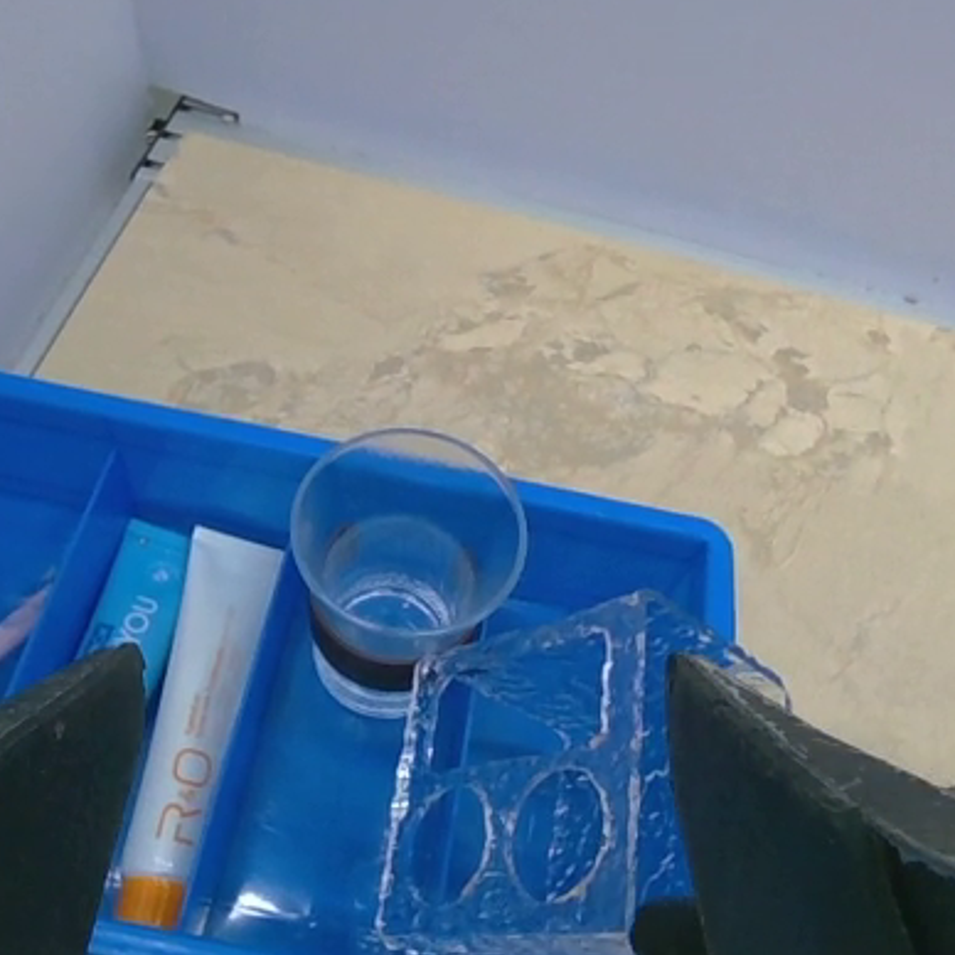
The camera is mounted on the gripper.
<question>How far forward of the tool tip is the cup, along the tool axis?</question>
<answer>About 17.6 centimetres.</answer>
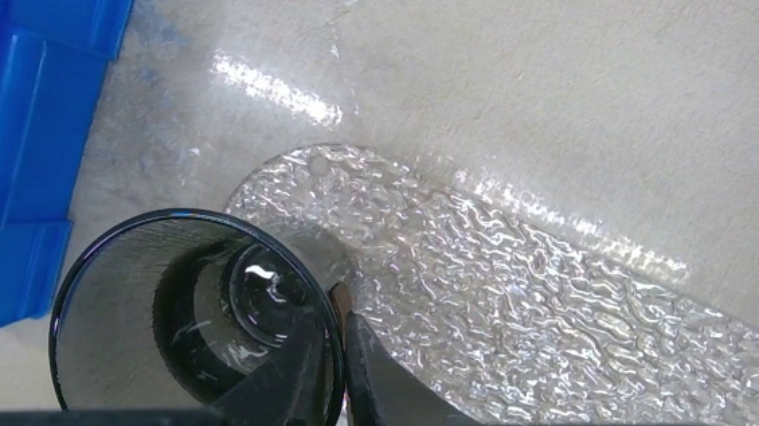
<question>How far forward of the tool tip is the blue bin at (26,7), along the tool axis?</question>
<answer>About 10.2 centimetres.</answer>
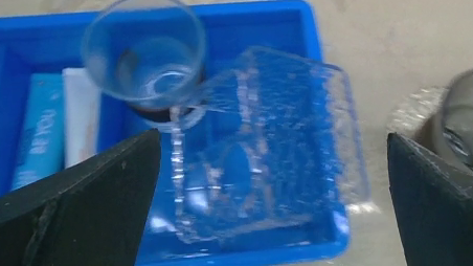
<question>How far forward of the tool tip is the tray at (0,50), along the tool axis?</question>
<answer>About 16.0 centimetres.</answer>
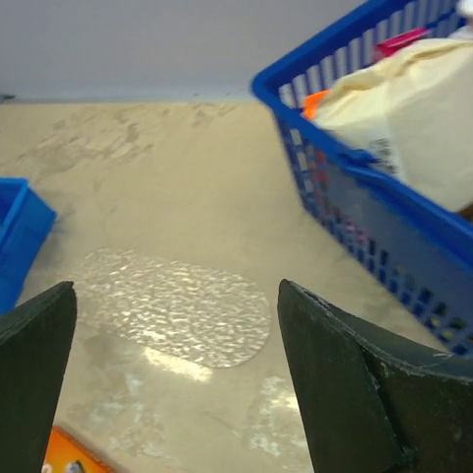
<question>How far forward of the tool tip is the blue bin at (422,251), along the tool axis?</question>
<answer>About 9.3 centimetres.</answer>
